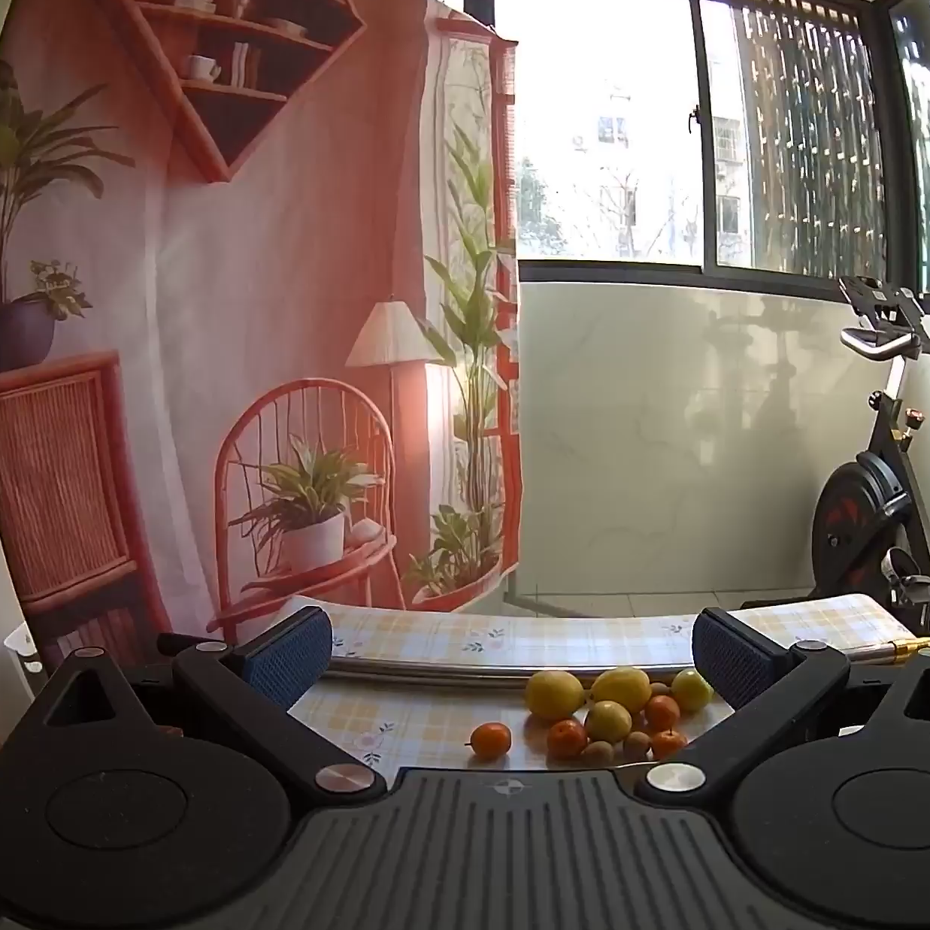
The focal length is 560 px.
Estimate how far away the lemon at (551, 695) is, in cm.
57.9
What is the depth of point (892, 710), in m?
0.065
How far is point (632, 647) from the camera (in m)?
0.691
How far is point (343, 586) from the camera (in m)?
1.015
